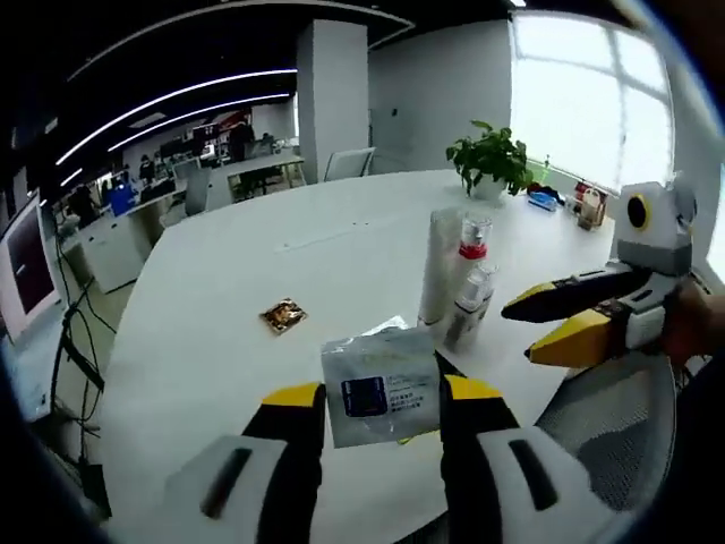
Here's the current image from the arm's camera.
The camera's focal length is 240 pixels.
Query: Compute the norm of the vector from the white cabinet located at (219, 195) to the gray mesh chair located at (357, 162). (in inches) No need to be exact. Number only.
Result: 56
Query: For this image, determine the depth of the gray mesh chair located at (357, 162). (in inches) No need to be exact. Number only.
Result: 53
